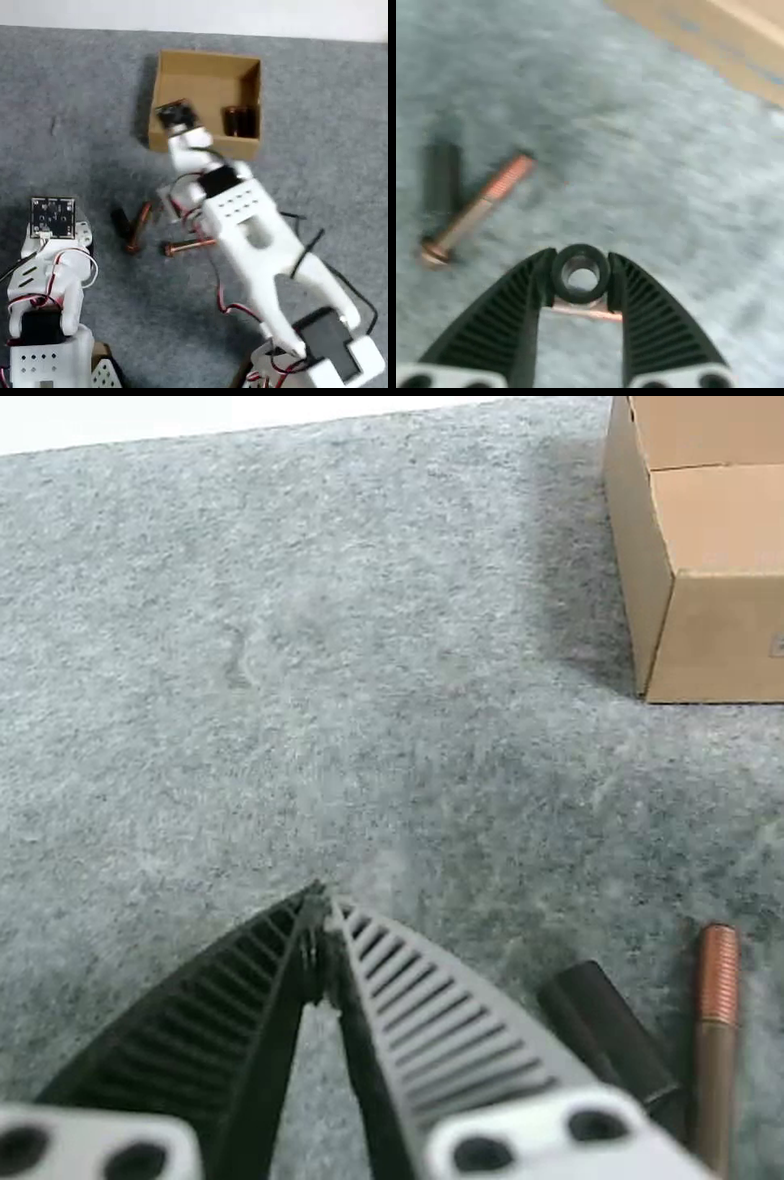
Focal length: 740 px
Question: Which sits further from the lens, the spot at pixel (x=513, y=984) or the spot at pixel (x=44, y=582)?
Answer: spot at pixel (x=44, y=582)

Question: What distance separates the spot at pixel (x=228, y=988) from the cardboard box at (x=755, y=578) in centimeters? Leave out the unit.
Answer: 18.2

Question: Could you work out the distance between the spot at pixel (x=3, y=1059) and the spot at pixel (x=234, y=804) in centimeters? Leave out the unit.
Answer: 9.7

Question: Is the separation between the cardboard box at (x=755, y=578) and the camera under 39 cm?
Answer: yes

